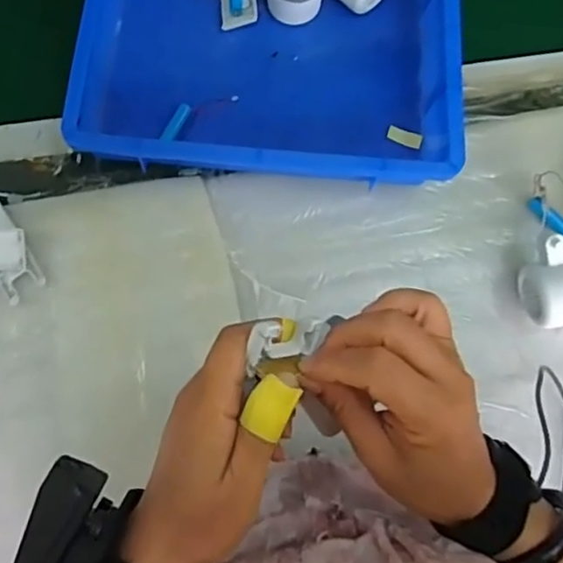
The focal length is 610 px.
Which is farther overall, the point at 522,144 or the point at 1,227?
the point at 522,144

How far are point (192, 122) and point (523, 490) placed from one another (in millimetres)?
422

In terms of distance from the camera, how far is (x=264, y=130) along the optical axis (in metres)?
0.610

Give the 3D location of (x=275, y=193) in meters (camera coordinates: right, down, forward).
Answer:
(-0.008, -0.091, 0.606)

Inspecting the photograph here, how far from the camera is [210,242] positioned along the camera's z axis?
58.4 cm

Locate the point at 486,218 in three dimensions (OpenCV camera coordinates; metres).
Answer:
(0.197, -0.065, 0.609)

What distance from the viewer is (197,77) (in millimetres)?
615

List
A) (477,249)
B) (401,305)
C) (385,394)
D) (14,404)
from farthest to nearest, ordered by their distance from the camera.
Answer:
(477,249), (14,404), (401,305), (385,394)

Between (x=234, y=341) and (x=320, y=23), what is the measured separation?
17.43 inches

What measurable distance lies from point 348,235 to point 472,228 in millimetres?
120

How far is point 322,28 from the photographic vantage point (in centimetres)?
63.0

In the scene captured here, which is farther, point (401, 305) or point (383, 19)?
point (383, 19)

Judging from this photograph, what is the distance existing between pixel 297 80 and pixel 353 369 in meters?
0.408

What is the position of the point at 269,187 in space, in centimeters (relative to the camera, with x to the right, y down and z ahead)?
(-1.4, -9.6, 60.6)

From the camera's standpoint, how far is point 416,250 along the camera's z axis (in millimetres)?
608

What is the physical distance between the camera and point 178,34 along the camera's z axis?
2.049ft

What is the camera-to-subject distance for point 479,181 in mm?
614

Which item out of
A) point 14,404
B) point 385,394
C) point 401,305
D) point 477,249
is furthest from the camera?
point 477,249

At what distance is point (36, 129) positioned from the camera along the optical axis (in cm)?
59.0

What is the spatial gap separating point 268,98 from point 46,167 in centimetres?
23.9

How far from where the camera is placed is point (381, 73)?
2.078 ft

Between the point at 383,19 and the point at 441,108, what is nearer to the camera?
the point at 441,108

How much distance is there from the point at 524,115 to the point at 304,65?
231mm
